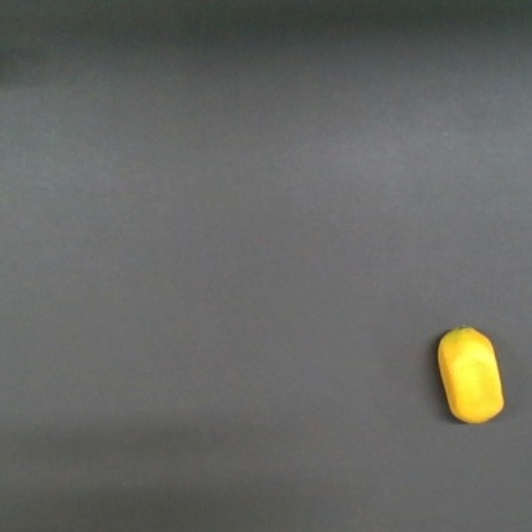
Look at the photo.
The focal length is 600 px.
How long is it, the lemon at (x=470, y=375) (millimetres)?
about 83 millimetres
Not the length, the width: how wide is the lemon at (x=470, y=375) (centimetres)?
about 4.9 centimetres
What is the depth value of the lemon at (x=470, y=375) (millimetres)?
about 487 millimetres
